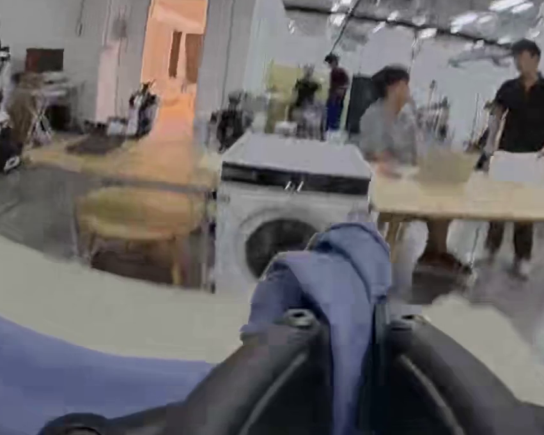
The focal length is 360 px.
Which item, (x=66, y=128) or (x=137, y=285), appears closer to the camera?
(x=137, y=285)

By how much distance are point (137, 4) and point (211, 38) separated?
1.55 m

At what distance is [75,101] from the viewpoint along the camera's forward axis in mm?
5216

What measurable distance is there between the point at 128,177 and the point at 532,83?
239.8cm

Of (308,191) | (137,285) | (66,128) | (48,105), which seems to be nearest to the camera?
(137,285)

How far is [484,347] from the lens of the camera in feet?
2.66

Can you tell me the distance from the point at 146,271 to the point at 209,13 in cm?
503.6

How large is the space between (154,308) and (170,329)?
0.327 feet

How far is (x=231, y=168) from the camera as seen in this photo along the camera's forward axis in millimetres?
1364

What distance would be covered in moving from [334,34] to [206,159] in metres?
6.31

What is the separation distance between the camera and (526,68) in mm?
1798

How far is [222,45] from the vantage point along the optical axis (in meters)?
5.66

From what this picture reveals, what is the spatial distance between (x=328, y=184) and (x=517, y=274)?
1.91m

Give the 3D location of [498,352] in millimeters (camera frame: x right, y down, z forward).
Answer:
(556, 382, 788)

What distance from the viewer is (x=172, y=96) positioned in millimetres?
6071

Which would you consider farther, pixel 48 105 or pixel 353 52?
pixel 353 52

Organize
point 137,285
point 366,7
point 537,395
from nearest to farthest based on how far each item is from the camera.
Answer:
point 537,395
point 137,285
point 366,7

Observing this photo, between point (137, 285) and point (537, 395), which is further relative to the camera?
point (137, 285)

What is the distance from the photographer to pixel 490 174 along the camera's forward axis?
1.90 m

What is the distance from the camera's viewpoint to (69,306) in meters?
0.88

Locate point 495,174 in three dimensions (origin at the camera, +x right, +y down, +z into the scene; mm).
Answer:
(1326, -216, 1884)

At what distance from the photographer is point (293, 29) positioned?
6837 mm

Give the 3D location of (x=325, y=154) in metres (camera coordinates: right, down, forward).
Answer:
(0.243, -0.287, 1.627)
